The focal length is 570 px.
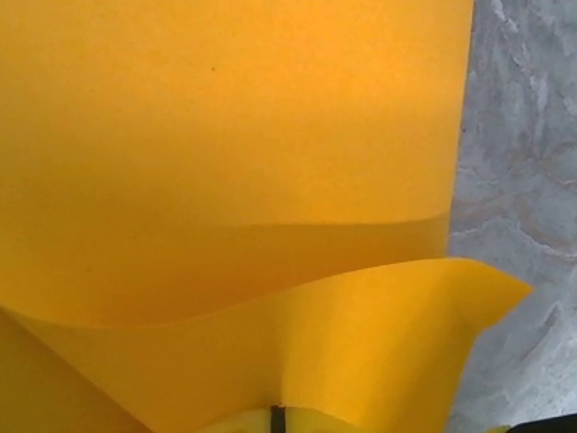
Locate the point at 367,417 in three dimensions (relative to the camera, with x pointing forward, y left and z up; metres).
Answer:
(0.113, -0.016, -0.040)

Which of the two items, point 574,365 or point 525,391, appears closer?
point 525,391

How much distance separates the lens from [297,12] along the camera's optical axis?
3.46 inches

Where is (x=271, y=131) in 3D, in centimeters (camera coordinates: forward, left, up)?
(8.8, 0.3, 1.3)

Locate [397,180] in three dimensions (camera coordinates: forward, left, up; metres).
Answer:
(0.111, -0.021, 0.007)

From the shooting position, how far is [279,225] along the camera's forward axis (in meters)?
0.092

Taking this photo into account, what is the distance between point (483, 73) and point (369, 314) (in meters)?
0.060

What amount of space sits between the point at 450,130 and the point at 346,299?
4.4 centimetres

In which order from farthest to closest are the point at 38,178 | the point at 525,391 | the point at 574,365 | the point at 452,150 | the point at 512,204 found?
the point at 574,365 → the point at 525,391 → the point at 512,204 → the point at 452,150 → the point at 38,178

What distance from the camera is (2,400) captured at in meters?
0.067

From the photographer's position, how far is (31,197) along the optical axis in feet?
0.215

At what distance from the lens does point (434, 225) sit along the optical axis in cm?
12.2

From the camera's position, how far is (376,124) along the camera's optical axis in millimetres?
104

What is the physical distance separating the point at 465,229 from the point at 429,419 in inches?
1.73

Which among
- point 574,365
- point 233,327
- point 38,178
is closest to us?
point 38,178

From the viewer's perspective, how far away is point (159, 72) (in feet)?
0.243

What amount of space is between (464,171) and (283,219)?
55 mm

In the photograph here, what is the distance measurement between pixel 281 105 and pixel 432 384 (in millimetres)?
75

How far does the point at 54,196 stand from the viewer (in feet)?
0.221

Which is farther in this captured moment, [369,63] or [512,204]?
[512,204]

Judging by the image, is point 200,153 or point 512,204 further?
point 512,204

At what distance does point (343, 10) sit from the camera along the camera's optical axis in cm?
9.4

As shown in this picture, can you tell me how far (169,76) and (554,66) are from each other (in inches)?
4.52
